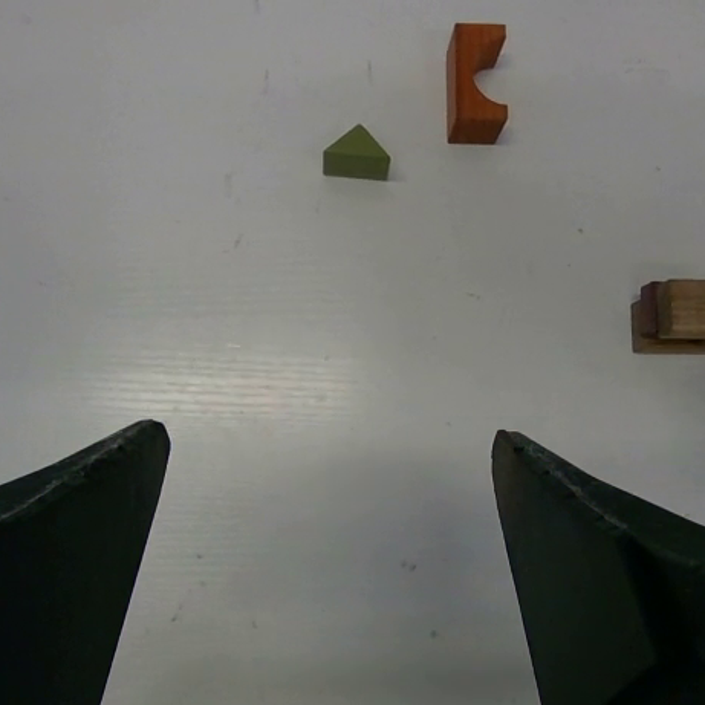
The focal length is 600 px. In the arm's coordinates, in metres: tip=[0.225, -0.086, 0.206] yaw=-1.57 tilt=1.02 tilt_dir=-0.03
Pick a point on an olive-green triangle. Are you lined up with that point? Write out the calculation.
Olive-green triangle: at (355, 156)
Spot straight below the gripper: (323, 450)
Offset right in the image ≈ 0.016 m
Offset up in the image ≈ 0.163 m
Image right, in the arm's axes = (cos(yaw), sin(yaw)) = (cos(-1.57), sin(-1.57)) = (0.001, -1.000)
Image up, in the arm's axes = (-sin(yaw), cos(yaw)) = (1.000, 0.001)
Move = offset right × image right + offset up × image up = 0.016 × (0.001, -1.000) + 0.163 × (1.000, 0.001) = (0.163, -0.016) m
New position = tip + move = (0.225, -0.086) + (0.163, -0.016) = (0.388, -0.102) m
Distance to move = √(0.163² + (-0.016)²) = 0.164 m
Lined up (within 0.02 m)? 0.164 ≥ 0.02, so no
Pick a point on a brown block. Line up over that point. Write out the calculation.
Brown block: at (695, 309)
Spot straight below the gripper: (323, 450)
Offset right in the image ≈ 0.194 m
Offset up in the image ≈ 0.073 m
Image right, in the arm's axes = (cos(yaw), sin(yaw)) = (cos(-1.57), sin(-1.57)) = (0.001, -1.000)
Image up, in the arm's axes = (-sin(yaw), cos(yaw)) = (1.000, 0.001)
Move = offset right × image right + offset up × image up = 0.194 × (0.001, -1.000) + 0.073 × (1.000, 0.001) = (0.073, -0.194) m
New position = tip + move = (0.225, -0.086) + (0.073, -0.194) = (0.298, -0.280) m
Distance to move = √(0.073² + (-0.194)²) = 0.207 m
Lined up before moving (within 0.02 m)? 0.207 ≥ 0.02, so no
